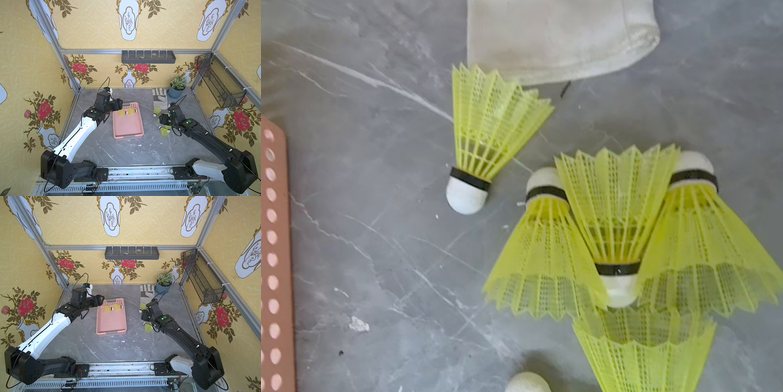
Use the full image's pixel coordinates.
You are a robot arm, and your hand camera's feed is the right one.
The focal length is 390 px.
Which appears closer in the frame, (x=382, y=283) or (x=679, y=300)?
(x=679, y=300)

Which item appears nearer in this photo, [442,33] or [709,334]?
[709,334]

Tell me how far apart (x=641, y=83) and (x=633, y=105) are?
15 millimetres

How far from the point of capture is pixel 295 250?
0.269 meters

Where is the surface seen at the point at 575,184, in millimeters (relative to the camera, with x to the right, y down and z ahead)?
(27, -5, 217)

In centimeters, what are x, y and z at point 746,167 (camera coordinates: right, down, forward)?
(12.6, -1.4, 25.1)

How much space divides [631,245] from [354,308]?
0.592ft

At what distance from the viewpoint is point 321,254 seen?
26.6 cm

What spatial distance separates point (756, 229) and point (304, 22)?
0.369 metres

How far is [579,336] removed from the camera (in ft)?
0.677

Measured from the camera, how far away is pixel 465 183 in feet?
0.793

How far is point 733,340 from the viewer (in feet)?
0.739

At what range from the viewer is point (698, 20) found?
281 mm

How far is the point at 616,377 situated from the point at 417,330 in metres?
0.125

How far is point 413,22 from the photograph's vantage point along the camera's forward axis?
31.5cm

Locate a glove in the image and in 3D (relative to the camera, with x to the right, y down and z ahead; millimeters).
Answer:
(559, 11), at (24, -118, 291)

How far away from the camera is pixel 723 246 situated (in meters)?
0.190

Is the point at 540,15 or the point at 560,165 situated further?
the point at 540,15
